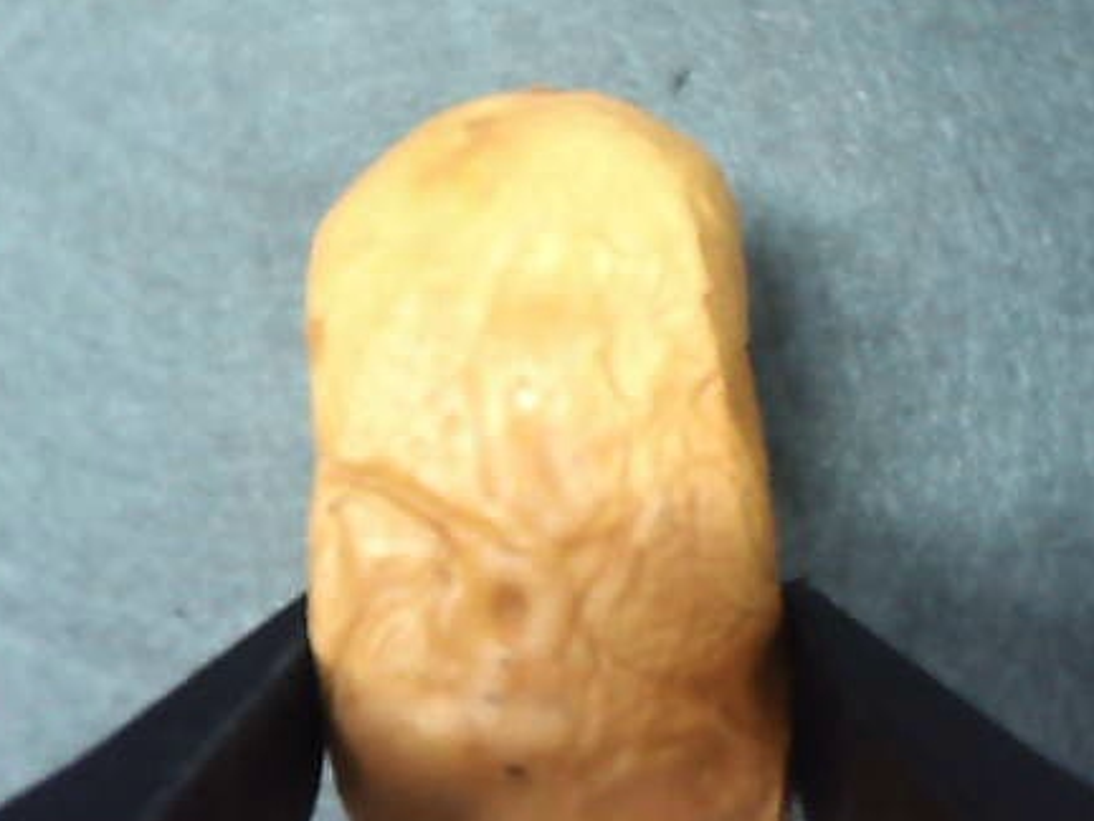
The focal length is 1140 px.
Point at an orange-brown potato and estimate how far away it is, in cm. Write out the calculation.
Position in the image: (535, 482)
Endpoints: (309, 532), (772, 509)
Apparent size = sqrt((772 - 309)^2 + (532 - 509)^2) = 464 px
True size ≈ 4.3 cm
Distance from the camera = focal length * true size / apparent size = 1140 * 4.3 / 464 = 10.6 cm
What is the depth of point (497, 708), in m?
0.096
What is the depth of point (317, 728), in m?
0.111
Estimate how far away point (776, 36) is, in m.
0.158
